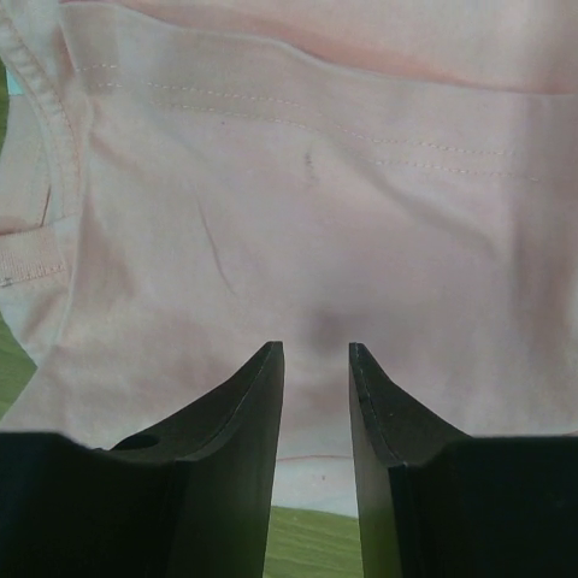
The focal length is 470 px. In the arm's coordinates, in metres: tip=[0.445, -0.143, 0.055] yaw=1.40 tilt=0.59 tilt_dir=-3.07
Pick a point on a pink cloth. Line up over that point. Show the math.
Pink cloth: at (466, 187)
Where the gripper would land: (333, 315)
Error right in the picture: about 0.046 m
Error up in the picture: about 0.050 m
Picture right, in the arm's axes = (cos(yaw), sin(yaw)) = (cos(1.40), sin(1.40)) = (0.170, 0.985)
Picture up, in the arm's axes = (-sin(yaw), cos(yaw)) = (-0.985, 0.170)
Move = error right * picture right + error up * picture up = 0.046 * (0.170, 0.985) + 0.050 * (-0.985, 0.170) = (-0.041, 0.054) m
New position = tip + move = (0.445, -0.143) + (-0.041, 0.054) = (0.404, -0.089) m
Distance to move = sqrt((-0.041)^2 + 0.054^2) = 0.068 m
Lined up before moving (within 0.02 m)? 0.068 >= 0.02, so no
